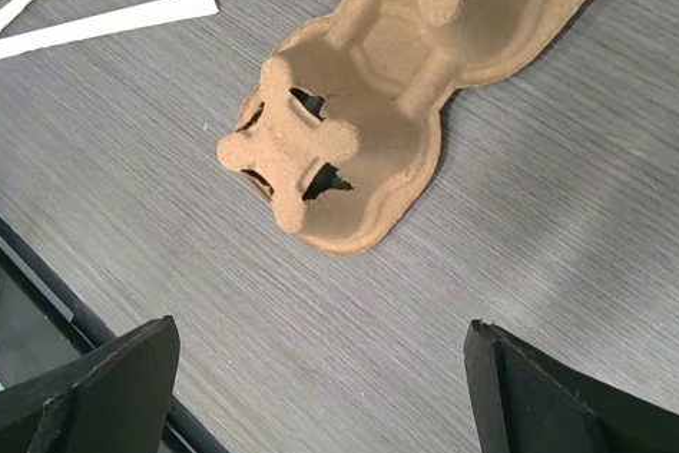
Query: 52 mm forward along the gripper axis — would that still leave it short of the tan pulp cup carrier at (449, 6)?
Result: yes
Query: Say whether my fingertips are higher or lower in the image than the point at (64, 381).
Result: higher
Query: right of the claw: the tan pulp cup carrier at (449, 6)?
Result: yes
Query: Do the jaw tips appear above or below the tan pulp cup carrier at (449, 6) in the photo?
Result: below
